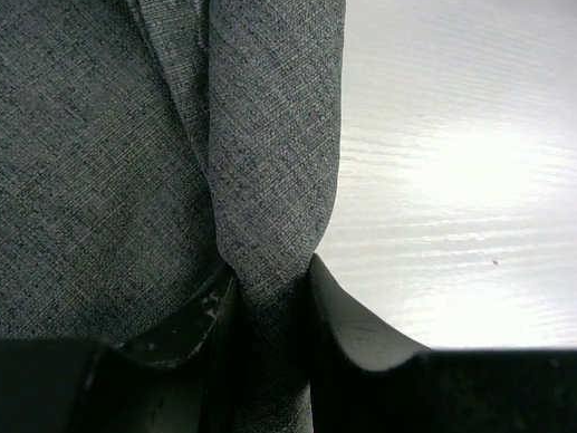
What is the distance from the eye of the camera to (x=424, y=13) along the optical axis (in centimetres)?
18.9

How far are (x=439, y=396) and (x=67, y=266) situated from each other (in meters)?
0.124

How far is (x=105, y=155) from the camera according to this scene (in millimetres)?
134

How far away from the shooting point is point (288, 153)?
0.125 meters

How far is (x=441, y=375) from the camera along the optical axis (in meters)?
0.035

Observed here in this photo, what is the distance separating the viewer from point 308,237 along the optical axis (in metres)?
0.128

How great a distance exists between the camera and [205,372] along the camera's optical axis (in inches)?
2.95

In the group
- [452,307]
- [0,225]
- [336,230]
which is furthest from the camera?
[452,307]

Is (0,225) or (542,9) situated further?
(542,9)

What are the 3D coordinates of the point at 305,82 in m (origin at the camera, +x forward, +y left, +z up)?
(0.128, -0.005, 0.039)

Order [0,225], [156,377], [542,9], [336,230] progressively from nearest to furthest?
1. [156,377]
2. [0,225]
3. [336,230]
4. [542,9]

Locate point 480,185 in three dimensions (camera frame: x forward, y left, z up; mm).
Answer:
(202, -88, 14)

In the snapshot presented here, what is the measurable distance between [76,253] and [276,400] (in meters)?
0.074

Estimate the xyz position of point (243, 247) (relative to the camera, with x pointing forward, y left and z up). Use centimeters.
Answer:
(12.4, 1.3, -0.9)

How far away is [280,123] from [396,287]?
94 millimetres

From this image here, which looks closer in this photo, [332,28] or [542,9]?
[332,28]

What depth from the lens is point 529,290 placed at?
21.5cm

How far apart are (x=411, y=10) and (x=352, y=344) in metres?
0.160

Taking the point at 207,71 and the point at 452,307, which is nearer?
the point at 207,71

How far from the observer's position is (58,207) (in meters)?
0.129

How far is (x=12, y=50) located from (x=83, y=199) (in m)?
0.047

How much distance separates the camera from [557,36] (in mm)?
223

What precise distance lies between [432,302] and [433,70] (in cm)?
10.1
